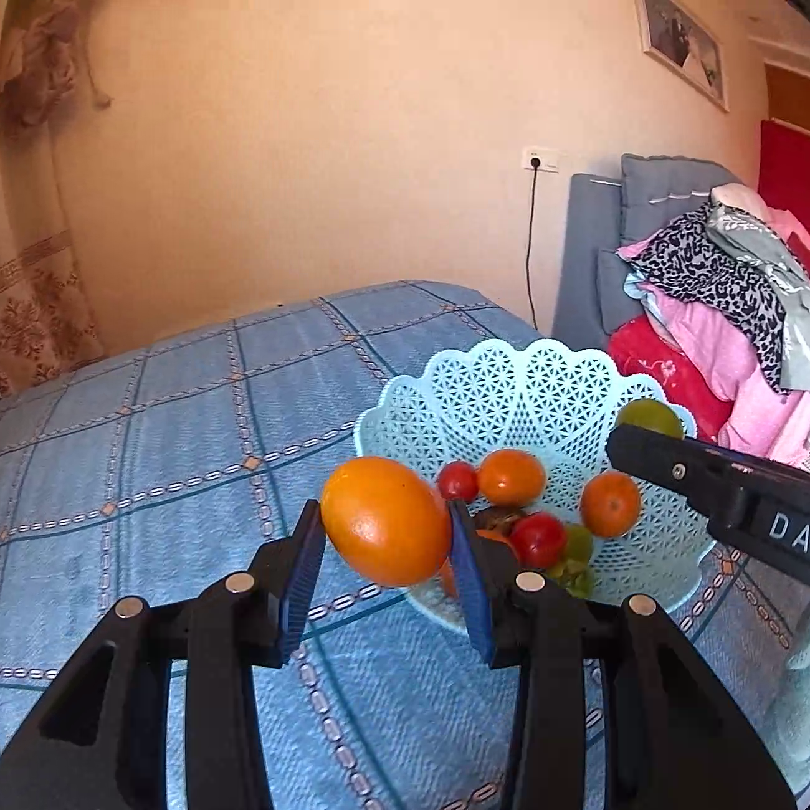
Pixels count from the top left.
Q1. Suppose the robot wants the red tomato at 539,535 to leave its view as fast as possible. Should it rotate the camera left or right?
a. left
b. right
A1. a.

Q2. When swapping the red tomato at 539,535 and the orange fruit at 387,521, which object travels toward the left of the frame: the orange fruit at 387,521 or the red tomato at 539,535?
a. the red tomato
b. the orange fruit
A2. a.

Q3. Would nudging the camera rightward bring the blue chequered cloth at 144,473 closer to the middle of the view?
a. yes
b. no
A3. b.

